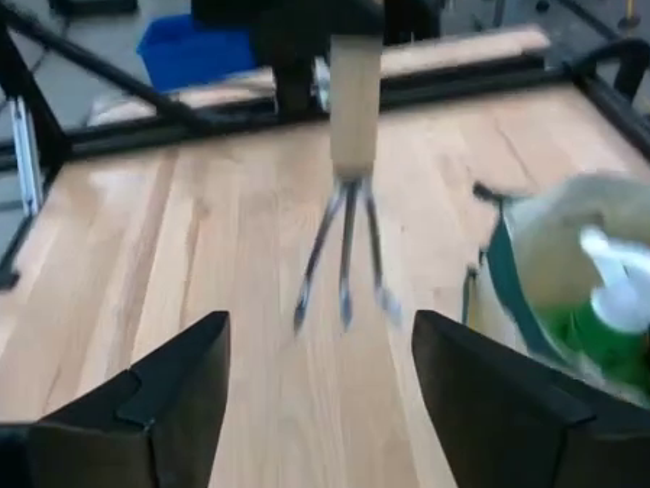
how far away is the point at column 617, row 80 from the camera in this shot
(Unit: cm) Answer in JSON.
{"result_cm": 64.9}

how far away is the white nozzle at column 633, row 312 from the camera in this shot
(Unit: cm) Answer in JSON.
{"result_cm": 26.3}

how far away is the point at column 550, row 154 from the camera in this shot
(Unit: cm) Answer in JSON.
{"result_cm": 56.1}

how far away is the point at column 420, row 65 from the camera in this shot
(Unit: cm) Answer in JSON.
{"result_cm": 72.6}

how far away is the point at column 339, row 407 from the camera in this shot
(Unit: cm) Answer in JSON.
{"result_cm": 37.0}

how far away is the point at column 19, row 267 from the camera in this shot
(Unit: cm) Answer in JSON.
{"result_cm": 51.5}

